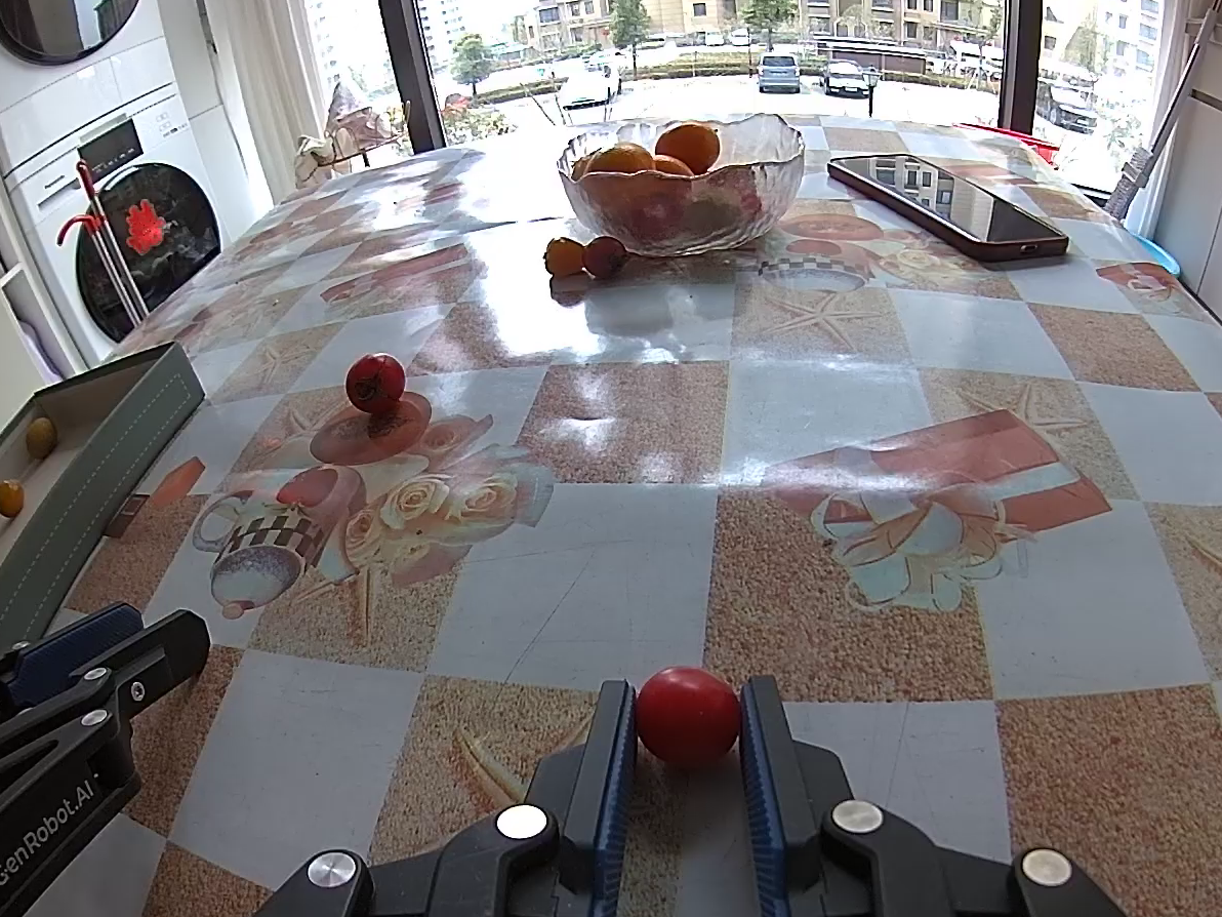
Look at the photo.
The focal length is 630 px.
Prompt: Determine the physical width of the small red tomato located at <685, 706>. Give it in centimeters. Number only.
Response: 2.0

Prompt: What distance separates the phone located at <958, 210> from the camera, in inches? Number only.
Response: 11.5

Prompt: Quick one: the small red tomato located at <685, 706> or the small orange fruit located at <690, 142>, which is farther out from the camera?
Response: small orange fruit

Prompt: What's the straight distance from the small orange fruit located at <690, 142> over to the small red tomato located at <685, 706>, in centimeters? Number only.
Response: 30.7

